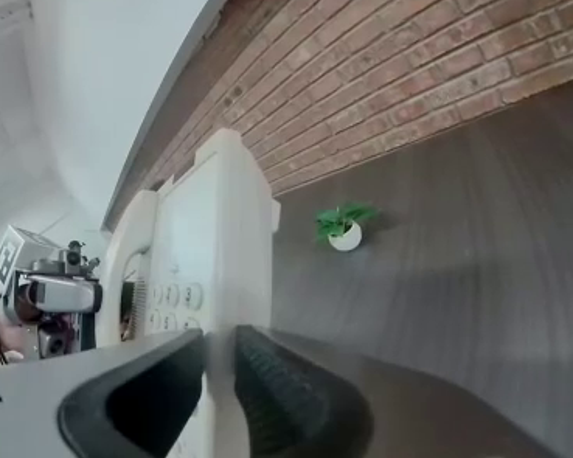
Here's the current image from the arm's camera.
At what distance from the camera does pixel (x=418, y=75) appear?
532mm
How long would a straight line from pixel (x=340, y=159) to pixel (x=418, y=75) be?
357mm
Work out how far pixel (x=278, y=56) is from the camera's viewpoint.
639mm
